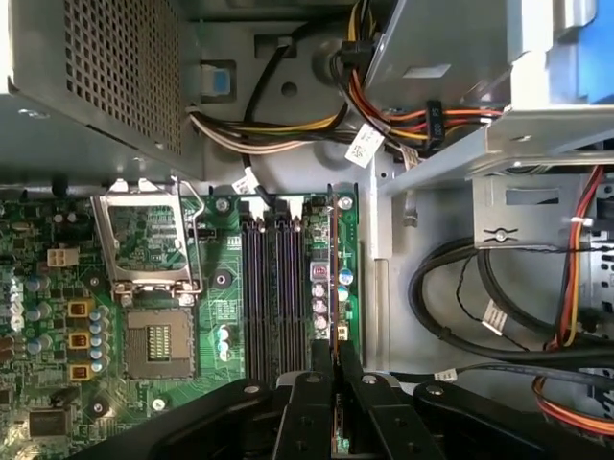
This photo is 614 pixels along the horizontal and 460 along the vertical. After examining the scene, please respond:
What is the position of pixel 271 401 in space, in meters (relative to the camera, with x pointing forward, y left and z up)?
(0.104, 0.010, -0.046)

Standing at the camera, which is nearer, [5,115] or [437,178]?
[5,115]

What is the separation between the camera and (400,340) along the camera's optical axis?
238mm

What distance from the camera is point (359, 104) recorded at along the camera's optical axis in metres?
0.184

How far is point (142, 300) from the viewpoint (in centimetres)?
21.9

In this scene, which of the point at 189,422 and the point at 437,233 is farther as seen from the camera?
the point at 437,233

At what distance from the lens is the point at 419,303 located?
23.2cm

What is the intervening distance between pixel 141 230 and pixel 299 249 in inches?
3.68

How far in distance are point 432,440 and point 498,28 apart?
0.131 meters

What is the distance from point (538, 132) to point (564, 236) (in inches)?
4.38

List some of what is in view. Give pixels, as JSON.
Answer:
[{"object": "ram", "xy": [334, 277]}]

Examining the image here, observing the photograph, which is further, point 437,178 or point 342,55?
point 342,55

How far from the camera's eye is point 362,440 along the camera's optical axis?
3.95 inches

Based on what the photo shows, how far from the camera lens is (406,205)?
216 mm

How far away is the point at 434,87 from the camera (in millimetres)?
183

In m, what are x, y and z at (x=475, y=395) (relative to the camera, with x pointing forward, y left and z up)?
(0.103, -0.046, -0.044)

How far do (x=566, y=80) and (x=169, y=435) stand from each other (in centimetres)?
11.3

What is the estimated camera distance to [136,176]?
0.622 ft
